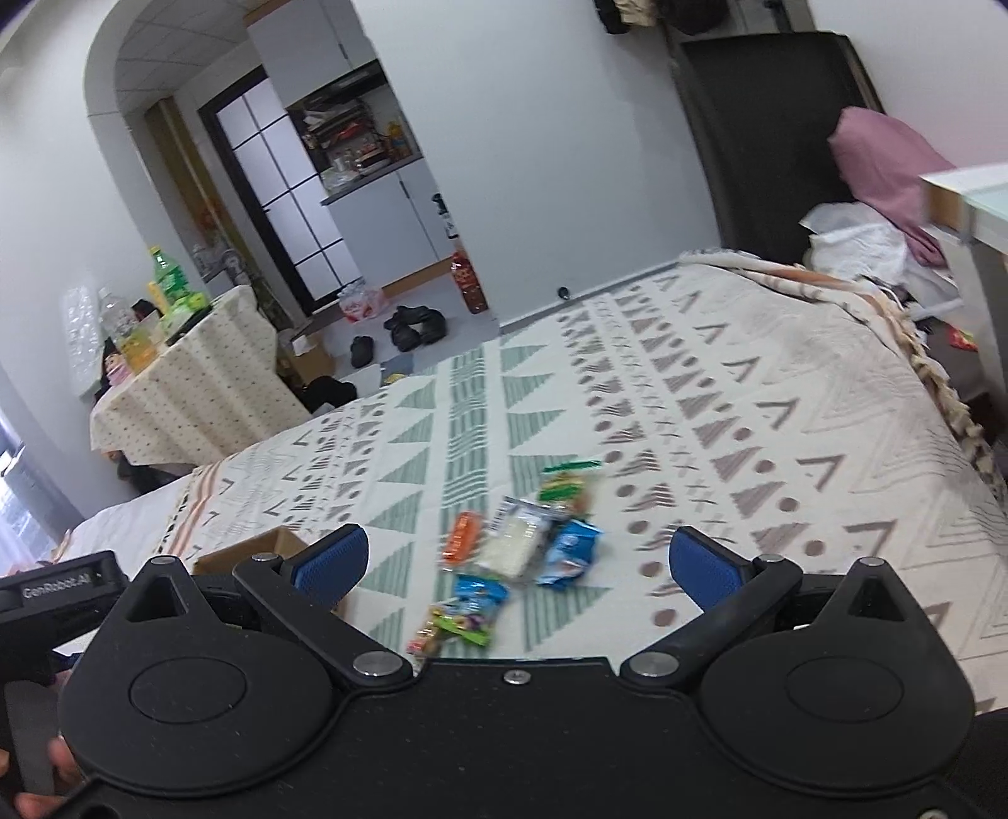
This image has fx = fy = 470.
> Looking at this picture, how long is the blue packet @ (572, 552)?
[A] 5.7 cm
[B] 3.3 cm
A
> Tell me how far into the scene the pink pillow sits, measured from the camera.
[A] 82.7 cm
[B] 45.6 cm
B
